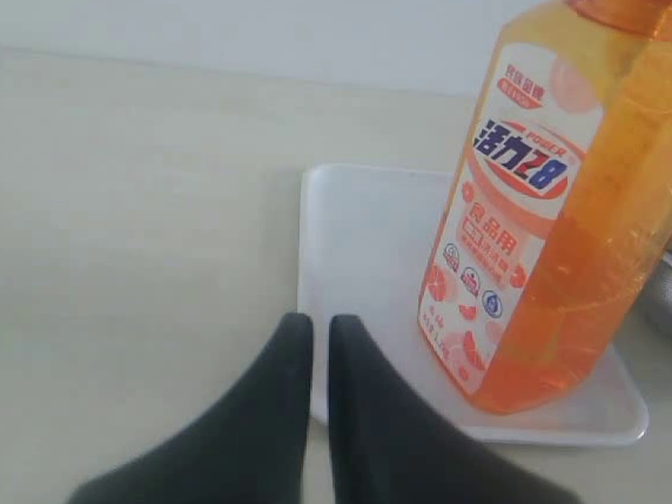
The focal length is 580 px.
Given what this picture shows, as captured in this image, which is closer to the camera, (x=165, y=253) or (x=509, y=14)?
(x=165, y=253)

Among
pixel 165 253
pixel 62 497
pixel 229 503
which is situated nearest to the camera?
pixel 229 503

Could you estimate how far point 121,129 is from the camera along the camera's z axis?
516 millimetres

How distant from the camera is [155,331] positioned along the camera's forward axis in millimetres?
338

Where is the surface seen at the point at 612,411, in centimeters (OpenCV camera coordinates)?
(15.4, 8.9, 33.3)

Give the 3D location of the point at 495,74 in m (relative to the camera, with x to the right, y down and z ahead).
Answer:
(0.072, -0.081, 0.261)

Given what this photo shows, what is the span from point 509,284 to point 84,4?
0.539m

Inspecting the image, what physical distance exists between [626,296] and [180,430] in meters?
0.223

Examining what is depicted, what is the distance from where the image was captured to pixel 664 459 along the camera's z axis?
31.3cm

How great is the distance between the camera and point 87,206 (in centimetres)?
42.3

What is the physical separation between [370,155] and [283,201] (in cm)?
11.6

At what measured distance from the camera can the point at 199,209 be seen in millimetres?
436

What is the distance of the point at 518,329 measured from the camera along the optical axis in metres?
0.283

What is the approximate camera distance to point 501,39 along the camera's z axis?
0.258m

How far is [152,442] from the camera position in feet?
0.936

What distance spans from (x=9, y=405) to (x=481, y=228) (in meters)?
0.250

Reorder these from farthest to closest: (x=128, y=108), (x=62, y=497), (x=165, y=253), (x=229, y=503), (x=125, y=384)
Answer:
(x=128, y=108) → (x=165, y=253) → (x=125, y=384) → (x=62, y=497) → (x=229, y=503)

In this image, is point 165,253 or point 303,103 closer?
point 165,253

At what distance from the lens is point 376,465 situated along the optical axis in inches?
2.51

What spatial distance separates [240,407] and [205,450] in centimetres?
1.3

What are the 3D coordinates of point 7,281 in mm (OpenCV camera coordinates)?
(-201, 18, 356)

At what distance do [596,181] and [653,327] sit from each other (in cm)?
20.3

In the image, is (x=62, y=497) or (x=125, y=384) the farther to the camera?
(x=125, y=384)
